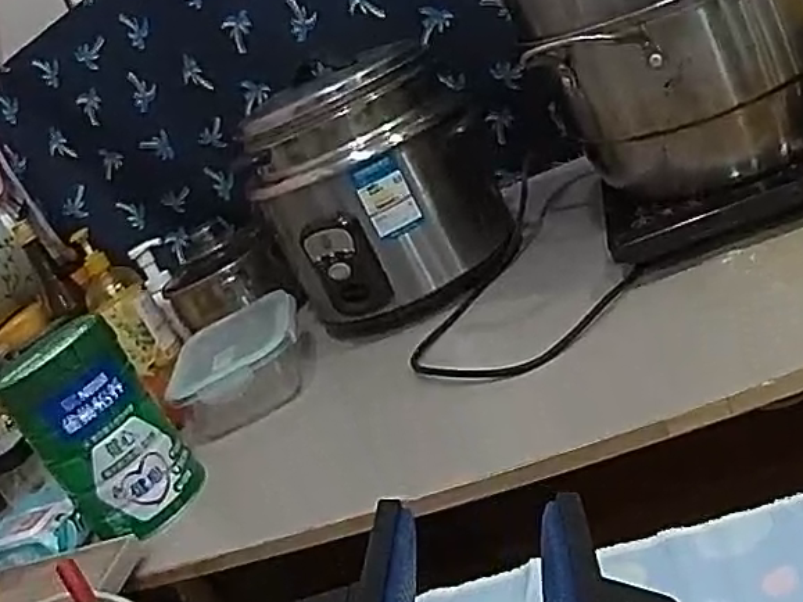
> teleop here, will the steel pot at <380, 200> fit between the pads at 50 cm open?
Yes.
> please estimate depth for the steel pot at <380, 200>
Around 83 cm.
